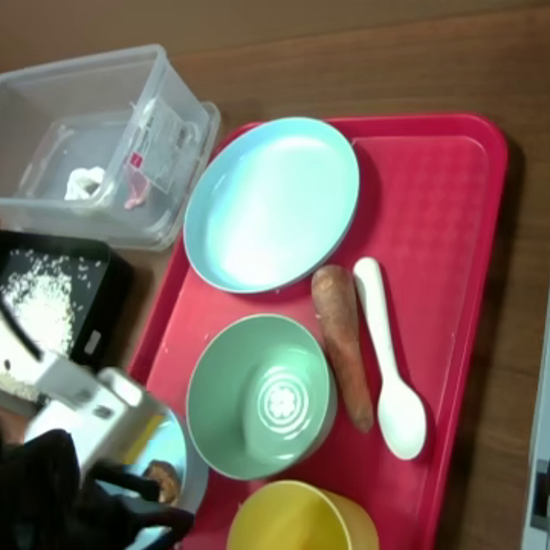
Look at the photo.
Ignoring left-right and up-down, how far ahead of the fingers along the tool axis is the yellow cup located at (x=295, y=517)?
Approx. 153 mm.
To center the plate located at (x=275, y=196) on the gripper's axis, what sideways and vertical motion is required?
Left: 39 mm, then down: 60 mm.
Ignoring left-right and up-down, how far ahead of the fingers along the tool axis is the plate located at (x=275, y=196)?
Approx. 397 mm.
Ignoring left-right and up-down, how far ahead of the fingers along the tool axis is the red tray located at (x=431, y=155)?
Approx. 360 mm.
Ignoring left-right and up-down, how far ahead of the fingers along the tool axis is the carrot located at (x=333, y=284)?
Approx. 272 mm.
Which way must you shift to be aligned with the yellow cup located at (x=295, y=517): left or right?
Left.
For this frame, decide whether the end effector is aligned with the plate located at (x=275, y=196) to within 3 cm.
No.
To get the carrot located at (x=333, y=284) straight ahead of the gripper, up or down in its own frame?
Down.
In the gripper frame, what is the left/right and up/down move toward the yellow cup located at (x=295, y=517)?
Left: 12 mm, then down: 204 mm.
